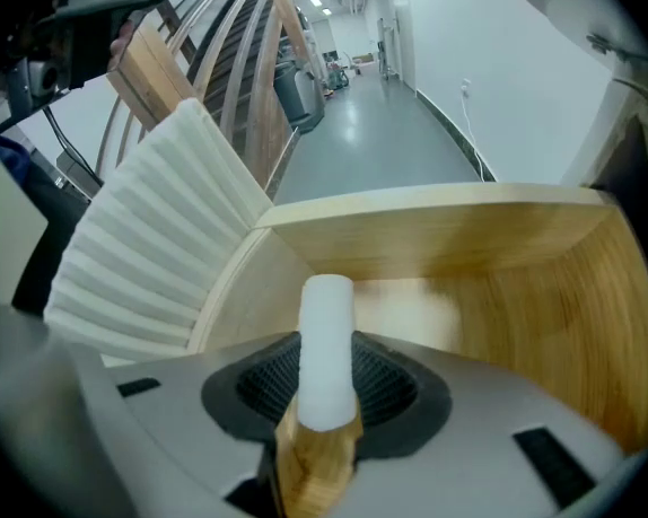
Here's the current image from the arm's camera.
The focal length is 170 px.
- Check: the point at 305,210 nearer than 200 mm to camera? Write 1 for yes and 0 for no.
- 1
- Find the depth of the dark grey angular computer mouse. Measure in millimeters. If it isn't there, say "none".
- none
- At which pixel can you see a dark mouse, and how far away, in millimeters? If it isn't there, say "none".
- none
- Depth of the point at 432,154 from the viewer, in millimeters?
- Around 940 mm
